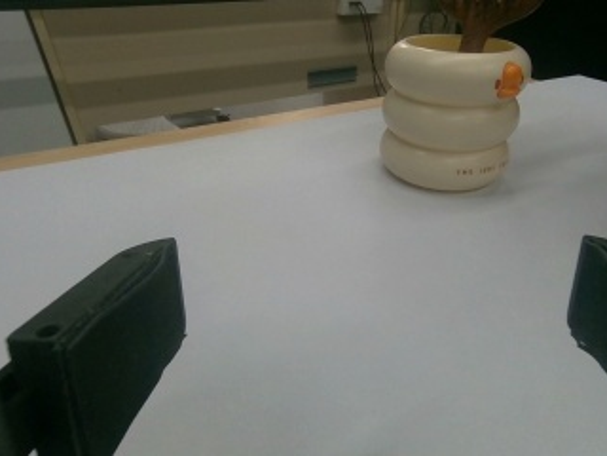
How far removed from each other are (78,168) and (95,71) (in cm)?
105.4

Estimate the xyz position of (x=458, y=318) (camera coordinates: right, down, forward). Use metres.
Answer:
(0.077, 0.045, 0.201)

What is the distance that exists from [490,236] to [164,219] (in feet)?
0.71

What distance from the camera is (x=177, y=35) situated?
1.27 meters

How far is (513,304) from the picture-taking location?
206 millimetres

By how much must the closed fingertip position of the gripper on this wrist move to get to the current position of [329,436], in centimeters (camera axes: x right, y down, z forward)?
(-0.8, 7.1, 4.2)

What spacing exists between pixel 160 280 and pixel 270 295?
140mm

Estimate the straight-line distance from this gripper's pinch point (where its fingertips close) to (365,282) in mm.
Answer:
117

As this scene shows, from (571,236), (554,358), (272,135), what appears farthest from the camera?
(272,135)

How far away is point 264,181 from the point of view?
332 millimetres

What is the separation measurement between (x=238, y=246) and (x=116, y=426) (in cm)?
19.0

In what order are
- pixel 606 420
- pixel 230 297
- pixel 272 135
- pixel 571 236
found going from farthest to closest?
pixel 272 135 > pixel 571 236 > pixel 230 297 > pixel 606 420

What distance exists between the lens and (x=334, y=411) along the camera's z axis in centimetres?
16.3

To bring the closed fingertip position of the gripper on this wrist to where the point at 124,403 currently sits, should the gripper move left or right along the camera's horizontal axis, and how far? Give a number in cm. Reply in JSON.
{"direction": "left", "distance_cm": 4.8}

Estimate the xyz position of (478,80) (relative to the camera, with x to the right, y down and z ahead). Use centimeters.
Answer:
(11.2, -9.4, 25.5)

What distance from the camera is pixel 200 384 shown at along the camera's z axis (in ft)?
0.58

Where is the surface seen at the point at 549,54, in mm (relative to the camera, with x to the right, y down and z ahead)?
(693, -491, 1108)

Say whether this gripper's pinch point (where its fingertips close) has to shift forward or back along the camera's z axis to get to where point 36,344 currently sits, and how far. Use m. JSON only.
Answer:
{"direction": "back", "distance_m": 0.054}

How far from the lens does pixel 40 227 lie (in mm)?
284

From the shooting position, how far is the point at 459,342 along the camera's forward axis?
0.616 feet

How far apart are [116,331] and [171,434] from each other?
110 millimetres

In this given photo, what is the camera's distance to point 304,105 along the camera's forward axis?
1.57m

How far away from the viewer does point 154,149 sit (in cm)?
39.4

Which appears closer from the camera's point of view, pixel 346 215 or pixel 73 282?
pixel 73 282

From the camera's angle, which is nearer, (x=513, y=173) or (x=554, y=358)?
(x=554, y=358)

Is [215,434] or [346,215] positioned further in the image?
[346,215]

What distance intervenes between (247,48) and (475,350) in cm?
139.0
